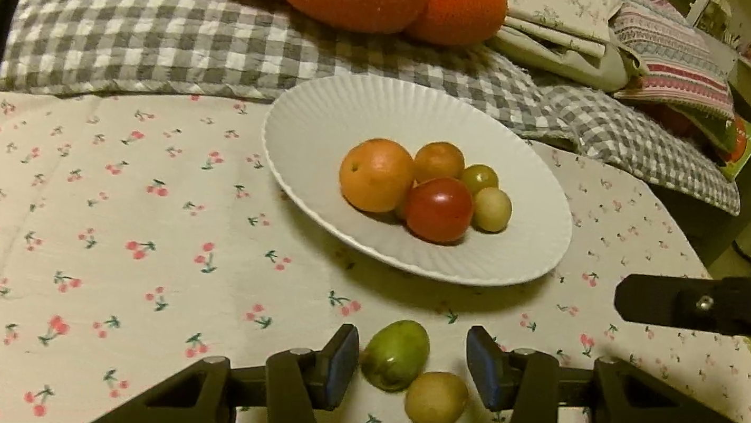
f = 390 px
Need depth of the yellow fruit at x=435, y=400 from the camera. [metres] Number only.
0.156
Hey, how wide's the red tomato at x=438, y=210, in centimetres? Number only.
3.9
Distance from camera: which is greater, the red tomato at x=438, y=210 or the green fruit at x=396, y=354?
red tomato
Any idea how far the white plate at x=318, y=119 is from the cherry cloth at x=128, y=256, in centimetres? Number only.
15.4
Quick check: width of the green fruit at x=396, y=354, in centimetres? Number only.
3.5
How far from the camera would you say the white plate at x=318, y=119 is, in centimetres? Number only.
25.7
